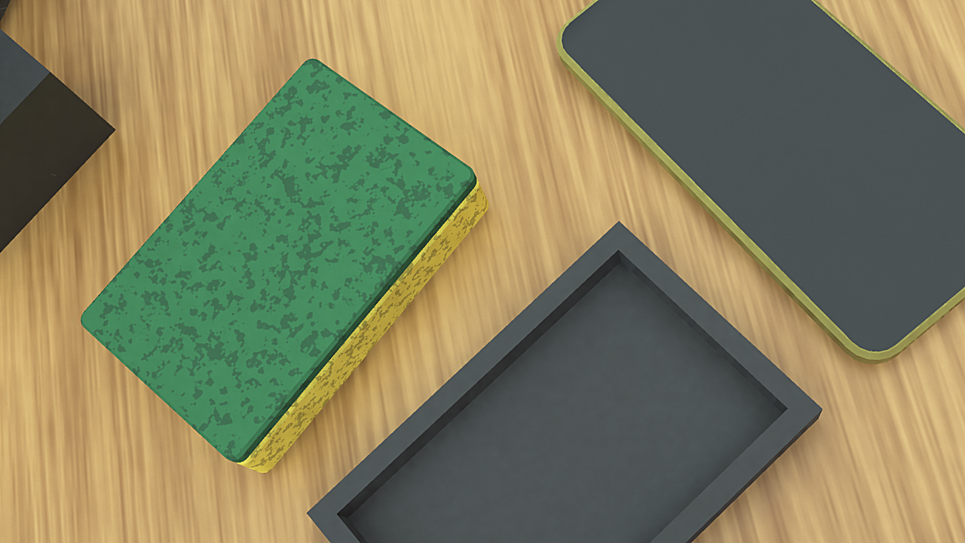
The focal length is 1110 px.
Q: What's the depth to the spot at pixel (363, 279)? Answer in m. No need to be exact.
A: It's roughly 0.33m from the lens.
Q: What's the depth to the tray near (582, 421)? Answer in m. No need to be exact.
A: It's roughly 0.33m from the lens.
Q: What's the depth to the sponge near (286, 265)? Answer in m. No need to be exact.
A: It's roughly 0.34m from the lens.
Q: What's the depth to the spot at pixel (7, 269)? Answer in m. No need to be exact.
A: It's roughly 0.39m from the lens.
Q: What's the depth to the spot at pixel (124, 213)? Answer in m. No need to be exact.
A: It's roughly 0.39m from the lens.
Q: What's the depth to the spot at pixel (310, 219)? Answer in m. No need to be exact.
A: It's roughly 0.34m from the lens.
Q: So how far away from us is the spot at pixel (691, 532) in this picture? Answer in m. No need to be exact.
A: I'd say 0.30m.
